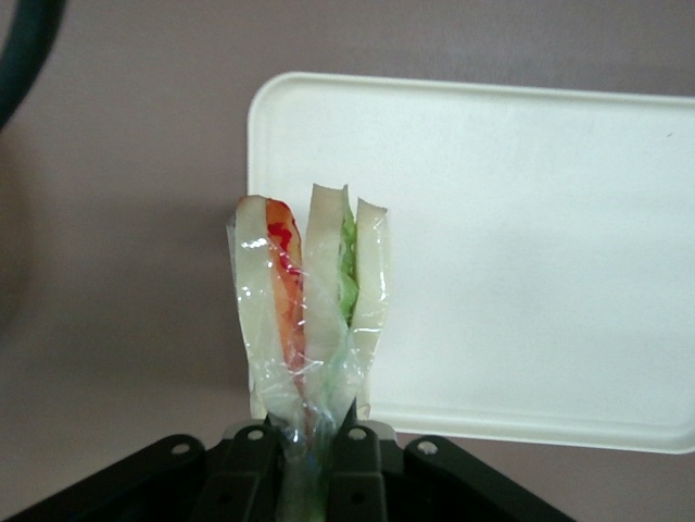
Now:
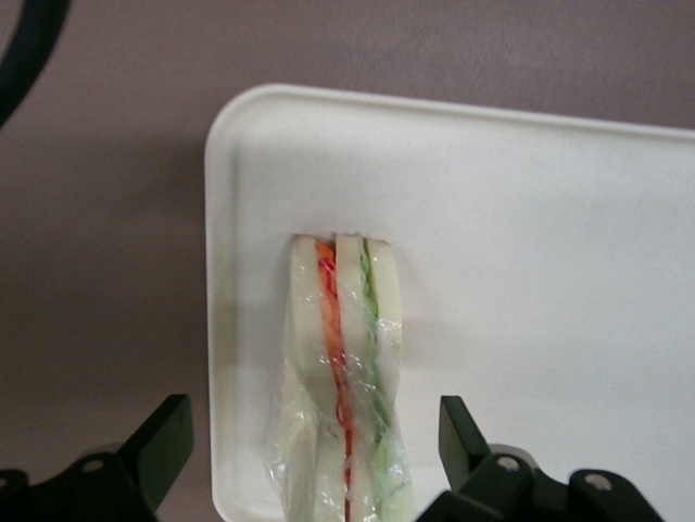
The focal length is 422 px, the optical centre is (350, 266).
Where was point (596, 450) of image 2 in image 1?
[549, 349]
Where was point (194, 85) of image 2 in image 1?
[241, 77]
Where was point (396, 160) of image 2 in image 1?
[378, 121]
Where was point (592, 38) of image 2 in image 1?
[506, 32]
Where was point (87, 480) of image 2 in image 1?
on the gripper
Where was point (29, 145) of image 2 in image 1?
[132, 123]
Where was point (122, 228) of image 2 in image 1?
[190, 179]
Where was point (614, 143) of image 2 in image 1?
[530, 102]
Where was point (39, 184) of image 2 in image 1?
[136, 150]
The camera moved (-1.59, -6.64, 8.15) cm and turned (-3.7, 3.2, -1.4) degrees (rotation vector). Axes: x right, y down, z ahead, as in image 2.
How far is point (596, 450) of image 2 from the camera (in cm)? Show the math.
In image 1: (549, 349)
Lens distortion: small
With the camera's turn undone = (549, 349) rotated by (3.7, -3.2, 1.4) degrees = (517, 324)
Shift in y = 324 - 450 = -126 px
Pixels from centre = 324 - 266 = 58 px
Depth = (focal length · move down - pixels from centre · move ahead) / shift = (422 · (-6.64) - 58 · 8.15) / (-126) = (-2802.08 - 472.7) / (-126) = -3274.78 / (-126) = 26.0 cm
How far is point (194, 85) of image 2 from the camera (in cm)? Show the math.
In image 1: (241, 77)
Lens distortion: small
With the camera's turn undone = (241, 77) rotated by (3.7, -3.2, 1.4) degrees = (217, 37)
Shift in y = 37 - 85 = -48 px
Pixels from centre = 37 - 266 = -229 px
Depth = (focal length · move down - pixels from centre · move ahead) / shift = (422 · (-6.64) - (-229) · 8.15) / (-48) = (-2802.08 - (-1866.35)) / (-48) = -935.73 / (-48) = 19.5 cm
